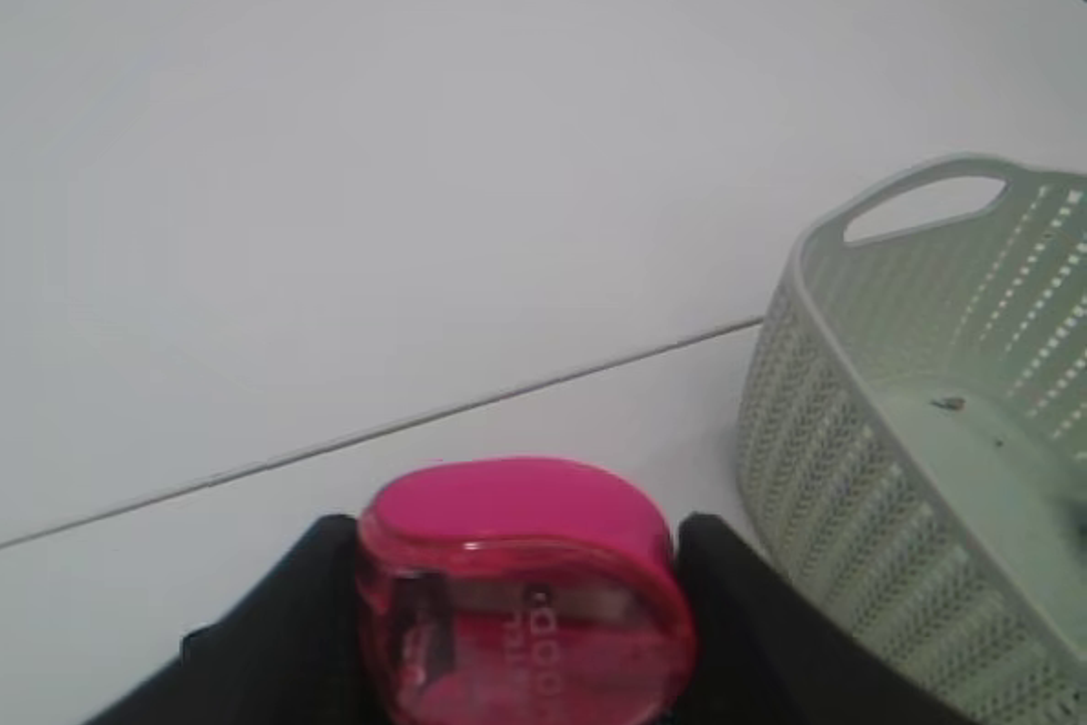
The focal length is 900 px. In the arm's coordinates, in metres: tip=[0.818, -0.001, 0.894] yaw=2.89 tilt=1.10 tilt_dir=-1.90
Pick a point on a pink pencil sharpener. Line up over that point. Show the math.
Pink pencil sharpener: at (520, 603)
Going straight down, the gripper lands at: (519, 580)
Offset right in the image: about -0.003 m
Offset up in the image: about -0.010 m
Image right, in the arm's axes = (cos(yaw), sin(yaw)) = (cos(2.89), sin(2.89)) = (-0.969, 0.249)
Image up, in the arm's axes = (-sin(yaw), cos(yaw)) = (-0.249, -0.969)
Move = offset right * image right + offset up * image up = -0.003 * (-0.969, 0.249) + (-0.010) * (-0.249, -0.969) = (0.005, 0.009) m
Goal = tip + move = (0.818, -0.001) + (0.005, 0.009) = (0.823, 0.008) m
Distance to move = sqrt(0.005^2 + 0.009^2) = 0.010 m
Already lined up (within 0.02 m)? 0.010 < 0.02, so yes
